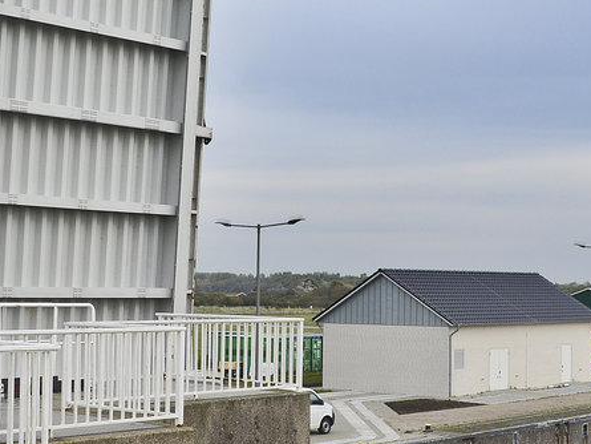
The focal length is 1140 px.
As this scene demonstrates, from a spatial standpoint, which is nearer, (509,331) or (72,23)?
(72,23)

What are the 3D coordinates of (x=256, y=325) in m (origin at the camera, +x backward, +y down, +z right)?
(-13.29, 1.19, -0.44)

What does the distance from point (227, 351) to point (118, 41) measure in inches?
189

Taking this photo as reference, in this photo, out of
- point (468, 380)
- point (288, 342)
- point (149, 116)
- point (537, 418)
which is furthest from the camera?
point (468, 380)

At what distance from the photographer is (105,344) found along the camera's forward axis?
425 inches

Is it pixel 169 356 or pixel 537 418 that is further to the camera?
pixel 537 418

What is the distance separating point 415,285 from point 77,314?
30.5m

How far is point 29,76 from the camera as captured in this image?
1497cm

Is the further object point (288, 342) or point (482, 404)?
point (482, 404)

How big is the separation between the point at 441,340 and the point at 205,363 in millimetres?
31133

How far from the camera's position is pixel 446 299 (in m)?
45.6

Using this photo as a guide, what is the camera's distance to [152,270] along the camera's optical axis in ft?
54.6

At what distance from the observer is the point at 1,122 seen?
1474cm

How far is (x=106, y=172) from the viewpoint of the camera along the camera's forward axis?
15874 mm

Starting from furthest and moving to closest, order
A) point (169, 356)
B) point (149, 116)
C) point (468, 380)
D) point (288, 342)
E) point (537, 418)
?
1. point (468, 380)
2. point (537, 418)
3. point (149, 116)
4. point (288, 342)
5. point (169, 356)

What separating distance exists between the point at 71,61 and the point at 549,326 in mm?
37637

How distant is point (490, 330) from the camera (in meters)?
46.1

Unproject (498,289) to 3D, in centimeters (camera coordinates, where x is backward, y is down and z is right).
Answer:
(-4976, 295, 893)

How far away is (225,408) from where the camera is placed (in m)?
12.5

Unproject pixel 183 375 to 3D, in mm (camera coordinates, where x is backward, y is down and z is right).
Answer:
(-10885, 1445, -1043)

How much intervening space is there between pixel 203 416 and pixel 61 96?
5.23m

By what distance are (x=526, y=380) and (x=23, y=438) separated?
138 feet

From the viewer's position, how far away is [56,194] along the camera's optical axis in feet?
50.4
